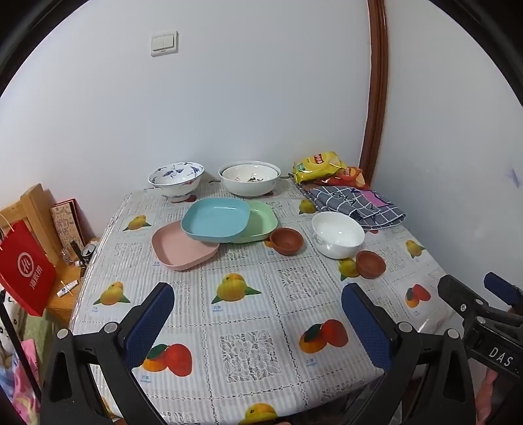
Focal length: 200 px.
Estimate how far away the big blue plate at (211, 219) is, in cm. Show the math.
Physical span ≈ 14.5 cm
Edges: (182, 218), (248, 221)
Span in the image = √((248 − 182)² + (221 − 218)²) = 66 px
Distance = focal length × physical span ÷ span in the image = 200 × 14.5 ÷ 66 = 43.9 cm
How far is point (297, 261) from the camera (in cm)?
41.1
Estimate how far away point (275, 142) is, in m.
0.69
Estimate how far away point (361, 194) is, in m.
0.58
